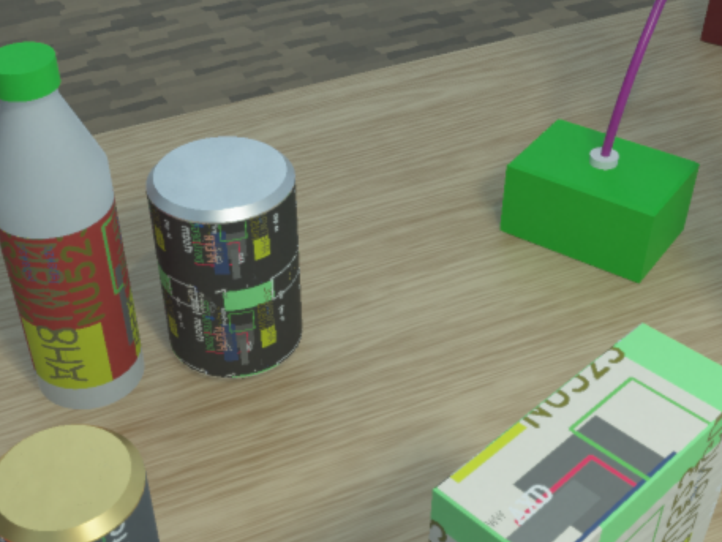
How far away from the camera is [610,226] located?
614 millimetres

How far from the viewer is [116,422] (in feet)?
1.761

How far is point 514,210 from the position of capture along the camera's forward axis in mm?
649

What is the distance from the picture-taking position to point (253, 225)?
1.642ft

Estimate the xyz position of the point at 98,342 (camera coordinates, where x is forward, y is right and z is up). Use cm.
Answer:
(52.0, -13.1, -3.5)

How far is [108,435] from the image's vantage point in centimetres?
35.0

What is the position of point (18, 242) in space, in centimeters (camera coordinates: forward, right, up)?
(47.9, -15.8, 1.3)

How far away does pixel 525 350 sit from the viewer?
581mm

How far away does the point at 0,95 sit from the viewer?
44.7 cm

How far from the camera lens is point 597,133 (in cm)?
65.8

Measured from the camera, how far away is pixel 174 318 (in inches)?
21.52
